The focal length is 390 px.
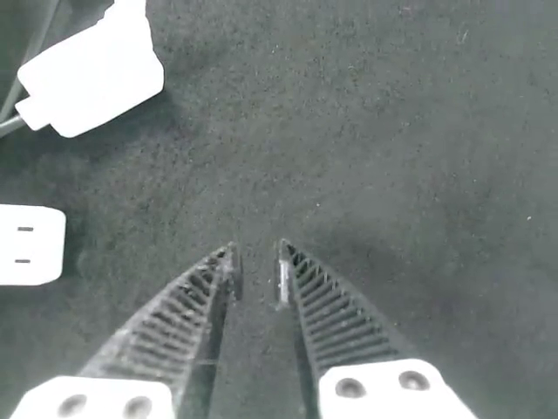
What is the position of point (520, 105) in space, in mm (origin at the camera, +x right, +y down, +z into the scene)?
(129, -52, 208)

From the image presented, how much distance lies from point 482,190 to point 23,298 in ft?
0.710

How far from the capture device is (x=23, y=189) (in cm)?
16.7

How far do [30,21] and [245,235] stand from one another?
133 mm

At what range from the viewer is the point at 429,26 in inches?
8.01

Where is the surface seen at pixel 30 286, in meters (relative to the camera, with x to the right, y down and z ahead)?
(-0.101, 0.034, 0.165)

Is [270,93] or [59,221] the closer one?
[59,221]

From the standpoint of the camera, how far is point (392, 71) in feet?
0.649

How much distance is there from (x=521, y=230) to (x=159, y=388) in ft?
0.642

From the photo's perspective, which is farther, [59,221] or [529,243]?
[529,243]

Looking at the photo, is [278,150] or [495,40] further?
[495,40]

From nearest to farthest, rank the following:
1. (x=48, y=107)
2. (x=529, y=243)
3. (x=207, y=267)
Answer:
(x=207, y=267), (x=48, y=107), (x=529, y=243)

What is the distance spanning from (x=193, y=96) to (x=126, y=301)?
0.312 ft

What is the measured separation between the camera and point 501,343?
19.4 cm

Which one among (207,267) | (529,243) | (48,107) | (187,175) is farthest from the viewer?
(529,243)

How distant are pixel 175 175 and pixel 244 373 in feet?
0.302

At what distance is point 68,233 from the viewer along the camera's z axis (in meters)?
0.168

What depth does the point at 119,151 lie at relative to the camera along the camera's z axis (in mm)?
174

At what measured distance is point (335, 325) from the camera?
0.093 metres

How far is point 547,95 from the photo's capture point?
211 mm

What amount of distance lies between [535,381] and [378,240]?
0.350 feet

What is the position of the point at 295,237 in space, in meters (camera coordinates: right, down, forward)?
(0.010, 0.016, 0.183)

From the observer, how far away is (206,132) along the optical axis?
181 millimetres
